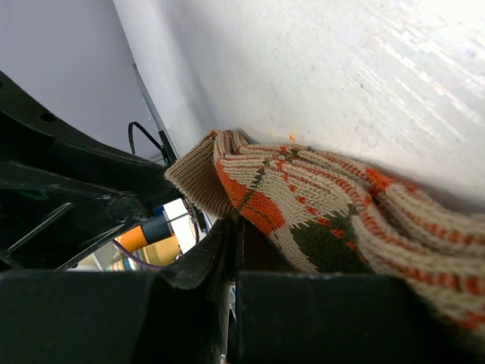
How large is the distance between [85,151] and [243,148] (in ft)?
0.320

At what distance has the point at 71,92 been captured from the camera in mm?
628

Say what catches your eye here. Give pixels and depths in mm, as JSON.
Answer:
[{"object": "argyle sock", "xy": [303, 204], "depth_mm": 69}]

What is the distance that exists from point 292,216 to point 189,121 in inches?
6.65

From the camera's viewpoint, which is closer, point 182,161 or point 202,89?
point 182,161

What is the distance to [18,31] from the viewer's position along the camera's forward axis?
508mm

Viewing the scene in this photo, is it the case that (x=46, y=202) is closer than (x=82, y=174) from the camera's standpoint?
Yes

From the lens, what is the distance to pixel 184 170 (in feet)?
0.402

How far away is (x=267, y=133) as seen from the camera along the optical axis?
92mm

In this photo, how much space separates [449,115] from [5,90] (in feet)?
0.668

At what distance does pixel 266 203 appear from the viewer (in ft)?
0.285

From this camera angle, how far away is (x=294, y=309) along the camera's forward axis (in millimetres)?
31

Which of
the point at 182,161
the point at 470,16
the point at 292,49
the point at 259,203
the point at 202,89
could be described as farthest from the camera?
the point at 202,89

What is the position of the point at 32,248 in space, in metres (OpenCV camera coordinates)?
(-0.113, 0.036, 0.154)

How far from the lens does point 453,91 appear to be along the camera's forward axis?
3.5cm

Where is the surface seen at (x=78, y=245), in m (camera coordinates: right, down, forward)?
(-0.085, 0.033, 0.148)

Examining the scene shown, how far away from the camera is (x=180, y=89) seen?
0.205 m

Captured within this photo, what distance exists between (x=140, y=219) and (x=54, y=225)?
5.0 cm
